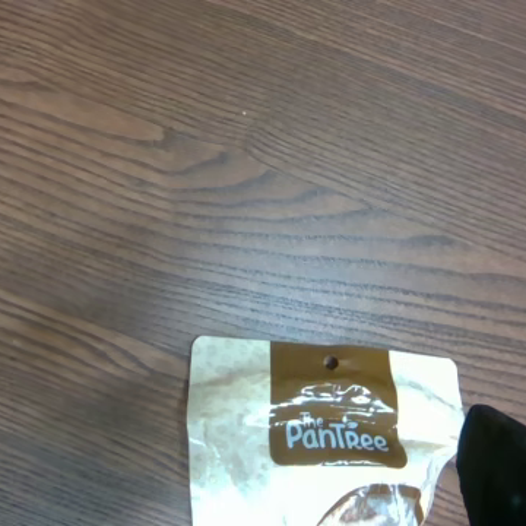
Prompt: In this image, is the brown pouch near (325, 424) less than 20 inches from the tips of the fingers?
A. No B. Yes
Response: B. Yes

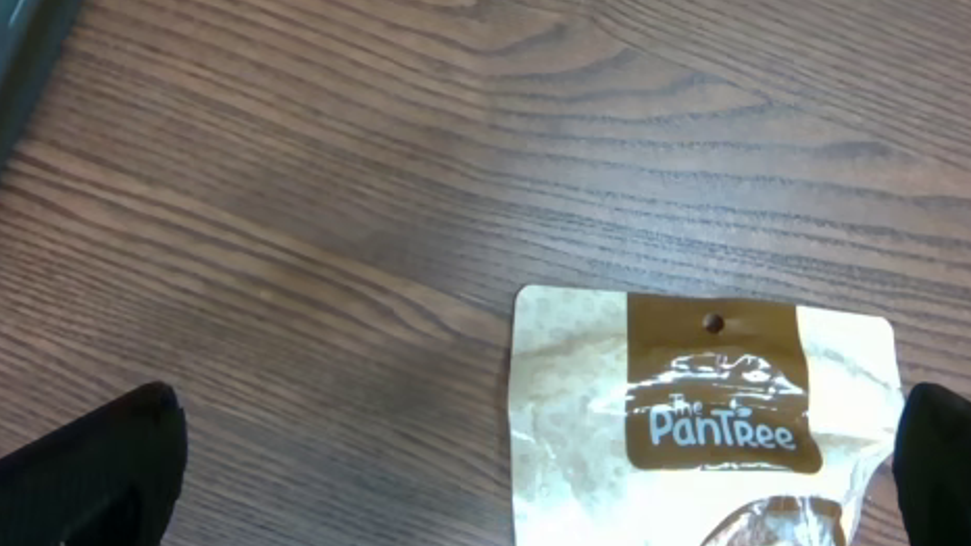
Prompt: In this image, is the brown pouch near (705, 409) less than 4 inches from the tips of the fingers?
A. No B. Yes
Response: A. No

